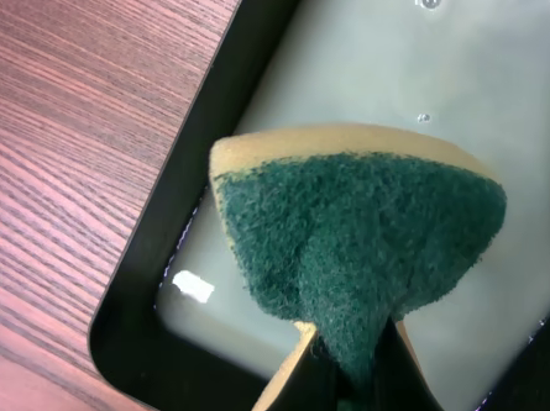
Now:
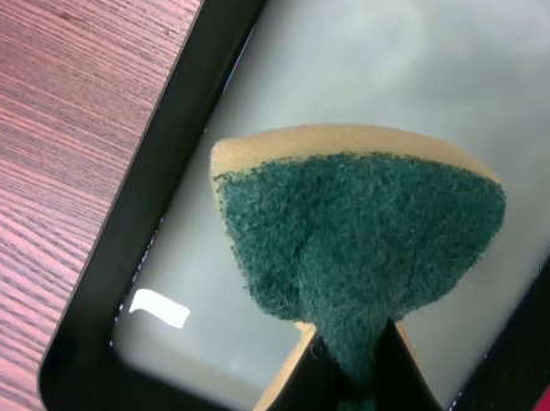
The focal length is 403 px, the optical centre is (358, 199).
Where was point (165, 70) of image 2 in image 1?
[213, 35]
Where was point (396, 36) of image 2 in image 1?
[453, 2]
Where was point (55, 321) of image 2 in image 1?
[101, 284]
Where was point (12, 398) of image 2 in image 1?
[60, 355]
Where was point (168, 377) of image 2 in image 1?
[207, 344]
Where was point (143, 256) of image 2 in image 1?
[187, 223]
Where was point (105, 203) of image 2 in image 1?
[151, 168]
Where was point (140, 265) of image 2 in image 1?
[184, 232]
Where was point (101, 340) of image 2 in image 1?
[146, 304]
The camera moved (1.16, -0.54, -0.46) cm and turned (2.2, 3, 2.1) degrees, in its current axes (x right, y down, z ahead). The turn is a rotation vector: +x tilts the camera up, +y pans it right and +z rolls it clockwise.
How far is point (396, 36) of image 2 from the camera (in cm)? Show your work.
Match in image 1: (453, 2)
Lens distortion: small
With the camera's turn undone = (453, 2) rotated by (-2.2, -3, -2.1) degrees = (423, 20)
Parallax in x = 423 − 396 = 27 px
Pixels from centre = 423 − 358 = 65 px
Depth = (focal length × move right − pixels from centre × move ahead) / parallax = (403 × 1.16 − 65 × (-0.46)) / 27 = (467.48 − (-29.9)) / 27 = 497.38 / 27 = 18.4 cm
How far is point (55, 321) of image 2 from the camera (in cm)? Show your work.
Match in image 1: (101, 284)
Lens distortion: too large to triangulate
Depth ≈ 19.6 cm
